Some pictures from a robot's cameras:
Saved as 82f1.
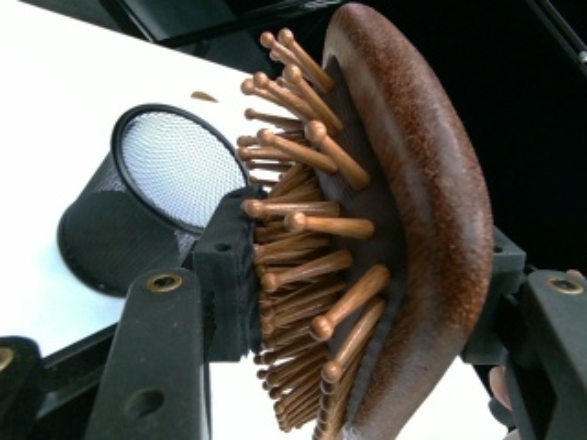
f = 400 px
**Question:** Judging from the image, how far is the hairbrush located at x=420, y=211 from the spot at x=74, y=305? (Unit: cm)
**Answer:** 24.7

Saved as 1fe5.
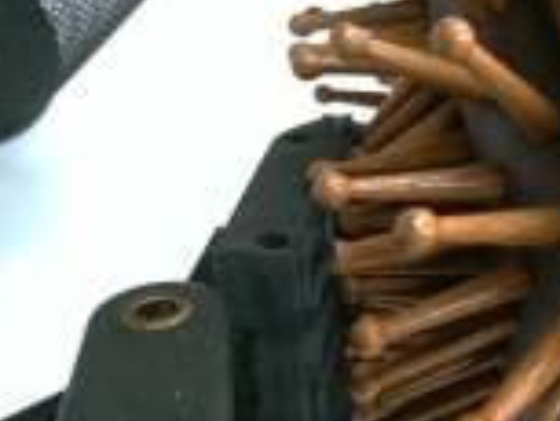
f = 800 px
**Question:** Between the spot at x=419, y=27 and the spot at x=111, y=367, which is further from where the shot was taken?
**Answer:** spot at x=419, y=27

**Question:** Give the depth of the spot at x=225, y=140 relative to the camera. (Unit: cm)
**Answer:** 33.2

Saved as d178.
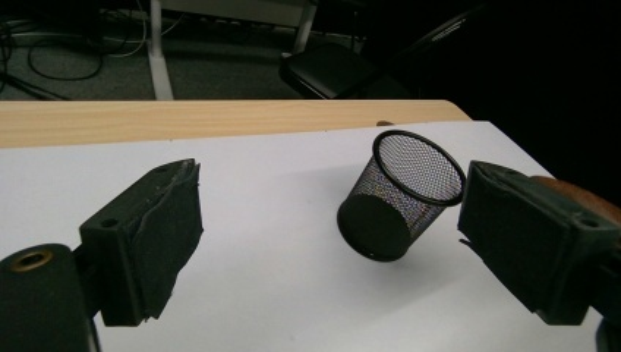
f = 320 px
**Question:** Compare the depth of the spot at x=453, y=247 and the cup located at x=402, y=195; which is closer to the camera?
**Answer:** cup located at x=402, y=195

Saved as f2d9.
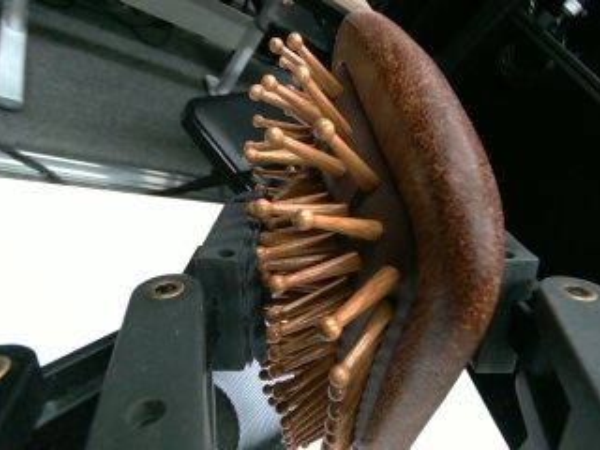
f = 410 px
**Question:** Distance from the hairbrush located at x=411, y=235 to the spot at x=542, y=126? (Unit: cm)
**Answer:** 126.2

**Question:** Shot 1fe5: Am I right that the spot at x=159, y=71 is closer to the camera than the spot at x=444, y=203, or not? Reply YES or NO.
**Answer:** NO

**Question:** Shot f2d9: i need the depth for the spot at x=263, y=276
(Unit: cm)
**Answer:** 9.0

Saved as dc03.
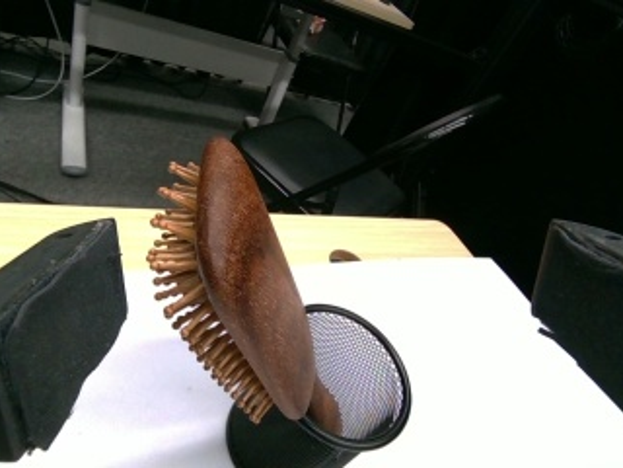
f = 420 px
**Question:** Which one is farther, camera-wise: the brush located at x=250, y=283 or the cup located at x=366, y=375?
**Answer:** cup

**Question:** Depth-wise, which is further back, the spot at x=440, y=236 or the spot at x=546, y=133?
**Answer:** spot at x=546, y=133

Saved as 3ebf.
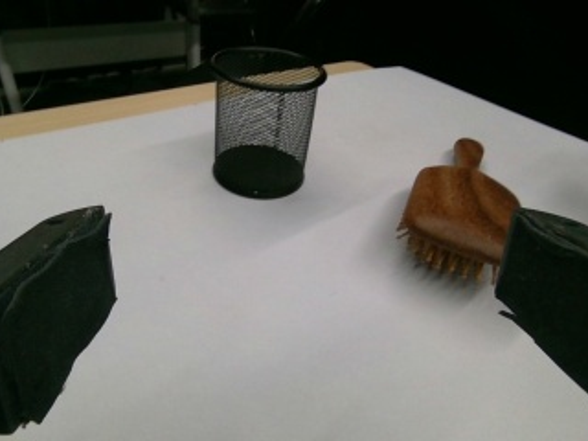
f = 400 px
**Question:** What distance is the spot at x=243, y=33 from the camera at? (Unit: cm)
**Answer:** 226.8

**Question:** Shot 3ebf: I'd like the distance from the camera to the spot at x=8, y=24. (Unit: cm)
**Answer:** 139.7

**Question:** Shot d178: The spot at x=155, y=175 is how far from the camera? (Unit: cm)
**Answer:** 8.7

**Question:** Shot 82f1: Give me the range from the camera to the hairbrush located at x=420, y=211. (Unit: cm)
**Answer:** 6.4

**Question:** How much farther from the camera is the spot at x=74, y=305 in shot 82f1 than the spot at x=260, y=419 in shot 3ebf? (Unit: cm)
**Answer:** 5.6

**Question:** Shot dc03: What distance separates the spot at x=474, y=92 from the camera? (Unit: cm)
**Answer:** 125.5

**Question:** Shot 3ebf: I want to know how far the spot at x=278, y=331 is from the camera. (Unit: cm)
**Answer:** 23.6

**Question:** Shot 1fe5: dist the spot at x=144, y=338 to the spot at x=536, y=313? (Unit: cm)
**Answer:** 4.0

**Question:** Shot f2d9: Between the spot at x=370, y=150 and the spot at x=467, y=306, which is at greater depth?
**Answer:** spot at x=370, y=150

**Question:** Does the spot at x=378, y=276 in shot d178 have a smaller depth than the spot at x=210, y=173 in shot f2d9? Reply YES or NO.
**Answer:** YES

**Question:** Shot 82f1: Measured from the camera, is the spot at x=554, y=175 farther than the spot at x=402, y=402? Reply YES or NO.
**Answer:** YES

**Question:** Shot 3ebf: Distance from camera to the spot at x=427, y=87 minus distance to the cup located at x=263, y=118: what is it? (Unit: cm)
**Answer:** 32.8

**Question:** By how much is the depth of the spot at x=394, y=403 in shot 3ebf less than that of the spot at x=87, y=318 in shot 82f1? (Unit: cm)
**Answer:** 3.9

